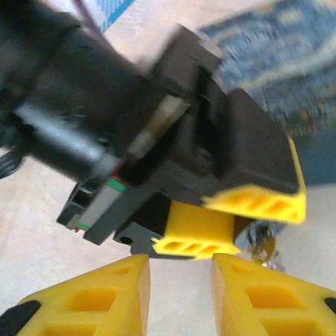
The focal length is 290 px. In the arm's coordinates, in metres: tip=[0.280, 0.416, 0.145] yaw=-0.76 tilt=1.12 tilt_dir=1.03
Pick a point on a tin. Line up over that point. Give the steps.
Tin: at (327, 76)
Spot straight below the gripper: (262, 316)
Error right in the picture ≈ 0.074 m
Error up in the picture ≈ 0.111 m
Picture right, in the arm's axes = (cos(yaw), sin(yaw)) = (cos(-0.76), sin(-0.76)) = (0.725, -0.689)
Picture up, in the arm's axes = (-sin(yaw), cos(yaw)) = (0.689, 0.725)
Move = error right × picture right + error up × picture up = 0.074 × (0.725, -0.689) + 0.111 × (0.689, 0.725) = (0.130, 0.029) m
Goal = tip + move = (0.280, 0.416) + (0.130, 0.029) = (0.410, 0.445) m
Distance to move = √(0.130² + 0.029²) = 0.133 m
Lined up already (within 0.02 m)? 0.133 ≥ 0.02, so no
